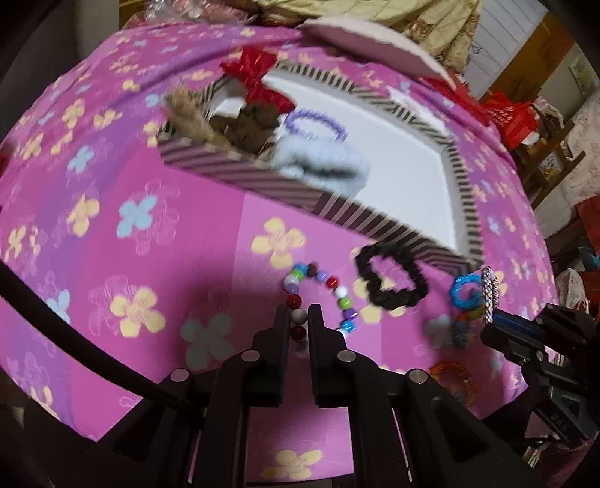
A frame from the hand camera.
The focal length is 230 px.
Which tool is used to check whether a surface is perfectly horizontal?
A spirit level is used to check that a surface is horizontal.
Please compare the spot at pixel [492, 318] and the spot at pixel [323, 133] and say which is nearer to the camera.
The spot at pixel [492, 318].
What distance separates the striped box at [240, 176] from the camera?
Approx. 170 mm.
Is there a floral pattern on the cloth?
Yes, the cloth is printed with flowers.
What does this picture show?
It shows a robot gripper reaching over a flowery pink and purple cloth, with a beaded bracelet, hair ties and an open box on it.
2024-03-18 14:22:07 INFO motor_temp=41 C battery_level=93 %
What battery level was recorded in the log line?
The battery level was 93 %.
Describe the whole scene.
A surface covered with a pink and purple flowery cloth holds a shallow box with striped sides and a white inside, containing several soft, scrunched items. In front of the box lie a colourful beaded bracelet, a black hair tie and other bands, with dark gripper fingers reaching in from below. Cushions, fabric and furniture can be seen in the background.
